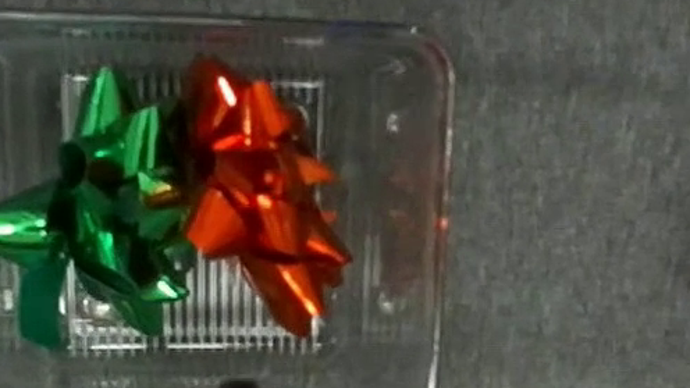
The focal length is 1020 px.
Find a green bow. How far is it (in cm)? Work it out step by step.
Location: (95, 221)
Endpoints: (24, 337), (172, 147)
Apparent size = √((172 − 24)² + (337 − 147)²) = 241 px
Physical size ≈ 5.3 cm
Depth = focal length × physical size / apparent size = 1020 × 5.3 / 241 = 22.4 cm
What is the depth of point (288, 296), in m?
0.233
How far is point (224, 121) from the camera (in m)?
0.223
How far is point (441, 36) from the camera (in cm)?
27.5
